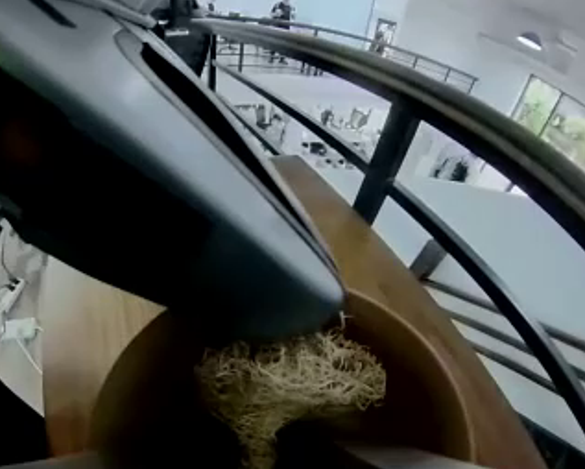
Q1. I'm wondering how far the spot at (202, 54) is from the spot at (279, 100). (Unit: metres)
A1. 0.350 metres.

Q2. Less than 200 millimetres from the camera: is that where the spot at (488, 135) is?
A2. No.

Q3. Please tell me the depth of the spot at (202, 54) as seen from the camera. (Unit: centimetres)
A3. 95.4 centimetres.

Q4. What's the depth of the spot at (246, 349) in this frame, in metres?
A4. 0.087 metres.

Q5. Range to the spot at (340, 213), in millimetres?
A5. 598 millimetres.

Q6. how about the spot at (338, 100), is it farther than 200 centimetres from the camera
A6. Yes.

